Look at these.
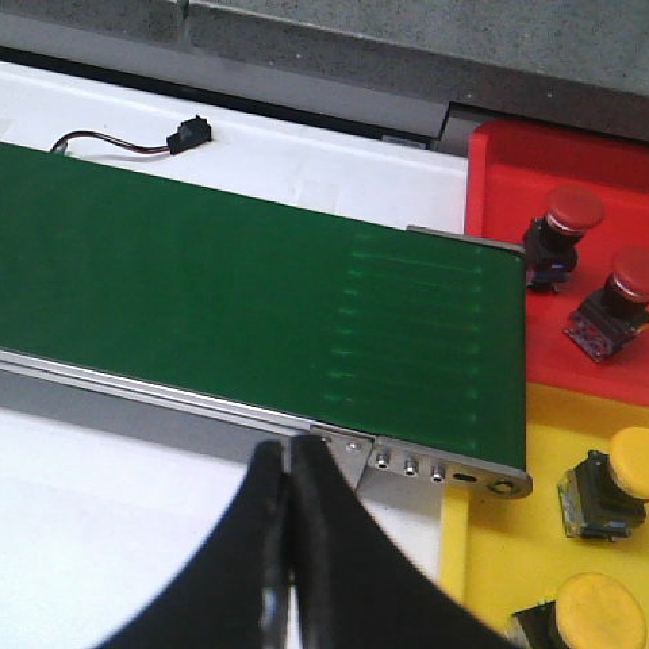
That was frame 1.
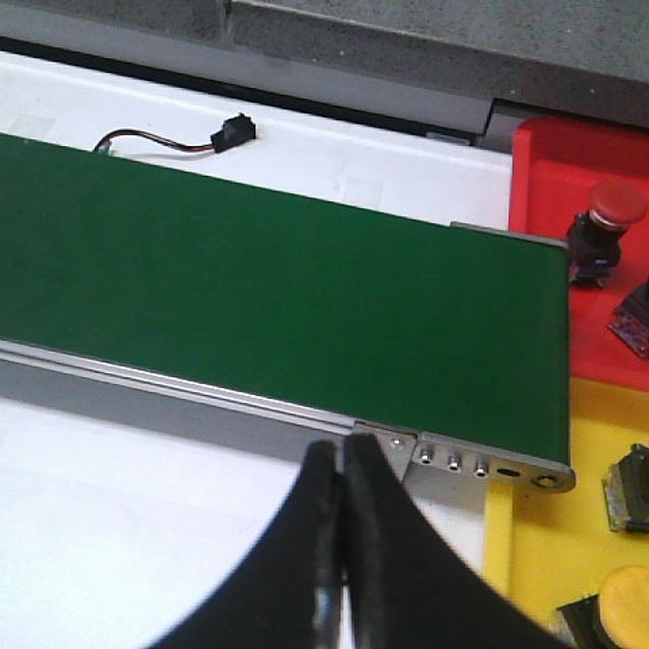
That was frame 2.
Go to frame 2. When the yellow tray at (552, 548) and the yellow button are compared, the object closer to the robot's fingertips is the yellow button.
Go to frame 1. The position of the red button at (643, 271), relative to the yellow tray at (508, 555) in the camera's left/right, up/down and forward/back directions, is 9 cm right, 16 cm up and 3 cm forward.
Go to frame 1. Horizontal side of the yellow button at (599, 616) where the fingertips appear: left
